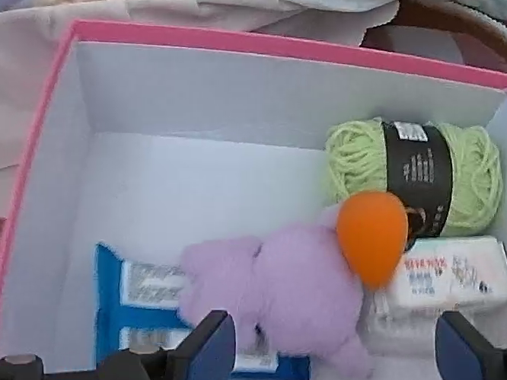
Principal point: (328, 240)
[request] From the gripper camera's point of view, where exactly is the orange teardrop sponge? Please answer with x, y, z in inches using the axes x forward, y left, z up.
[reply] (12.1, -0.9, -0.7)
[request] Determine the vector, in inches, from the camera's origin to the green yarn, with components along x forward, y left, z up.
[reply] (13.4, -0.6, 1.0)
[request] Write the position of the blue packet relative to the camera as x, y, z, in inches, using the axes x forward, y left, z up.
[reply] (12.0, 4.3, -2.4)
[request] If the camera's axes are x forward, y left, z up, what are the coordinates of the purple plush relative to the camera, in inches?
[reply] (12.0, 0.9, -2.0)
